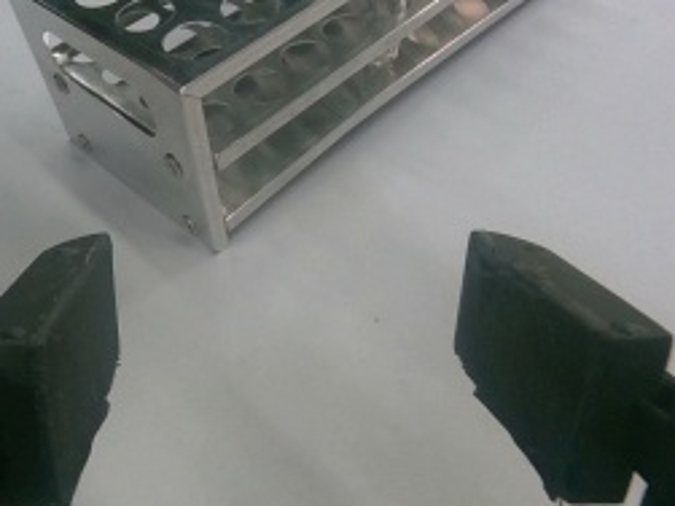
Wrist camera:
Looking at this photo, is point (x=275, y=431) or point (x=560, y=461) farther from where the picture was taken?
point (x=275, y=431)
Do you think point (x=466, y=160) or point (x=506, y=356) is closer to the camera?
point (x=506, y=356)
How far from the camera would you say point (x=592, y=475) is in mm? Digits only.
82
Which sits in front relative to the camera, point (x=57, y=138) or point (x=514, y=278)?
point (x=514, y=278)
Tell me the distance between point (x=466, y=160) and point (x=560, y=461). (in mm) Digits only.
178
